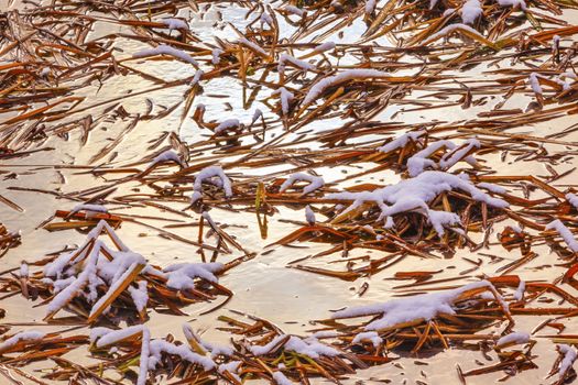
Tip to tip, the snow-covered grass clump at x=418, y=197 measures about 2.0 feet.
